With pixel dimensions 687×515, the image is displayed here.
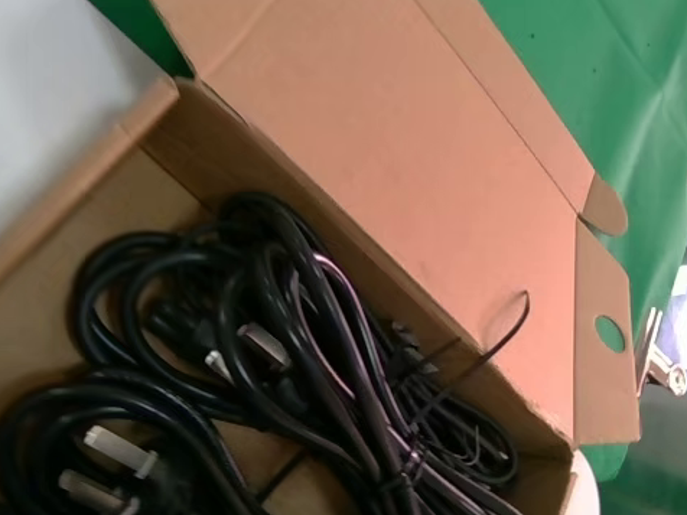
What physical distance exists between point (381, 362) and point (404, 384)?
0.55 inches

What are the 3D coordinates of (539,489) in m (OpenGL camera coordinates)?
(0.093, -0.111, -0.261)

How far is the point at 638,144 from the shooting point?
452 millimetres

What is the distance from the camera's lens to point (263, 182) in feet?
0.69

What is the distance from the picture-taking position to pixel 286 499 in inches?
9.22

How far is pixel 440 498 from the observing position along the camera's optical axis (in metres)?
0.21

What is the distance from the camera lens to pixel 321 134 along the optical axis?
0.22m

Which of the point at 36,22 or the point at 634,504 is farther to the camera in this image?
the point at 634,504

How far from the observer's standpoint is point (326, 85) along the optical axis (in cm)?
23.0

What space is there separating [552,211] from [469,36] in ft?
0.37

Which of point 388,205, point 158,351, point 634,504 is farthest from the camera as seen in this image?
point 634,504

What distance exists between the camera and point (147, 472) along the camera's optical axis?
0.589ft

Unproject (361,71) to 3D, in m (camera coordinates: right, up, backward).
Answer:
(0.008, 0.081, -0.250)

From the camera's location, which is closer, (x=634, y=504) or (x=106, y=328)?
(x=106, y=328)

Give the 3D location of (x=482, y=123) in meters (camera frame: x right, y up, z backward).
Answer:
(0.077, 0.074, -0.312)

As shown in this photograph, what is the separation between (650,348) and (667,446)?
73.11 inches

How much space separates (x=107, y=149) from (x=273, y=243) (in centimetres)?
5.5

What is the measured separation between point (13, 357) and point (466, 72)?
26.0cm

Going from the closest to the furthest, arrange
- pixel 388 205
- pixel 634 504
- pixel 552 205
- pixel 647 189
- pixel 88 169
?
pixel 88 169
pixel 388 205
pixel 552 205
pixel 647 189
pixel 634 504

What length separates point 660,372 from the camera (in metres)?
0.43

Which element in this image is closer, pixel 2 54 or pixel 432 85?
pixel 2 54

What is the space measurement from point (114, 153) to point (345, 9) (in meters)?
0.14

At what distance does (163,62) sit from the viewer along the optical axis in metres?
0.23
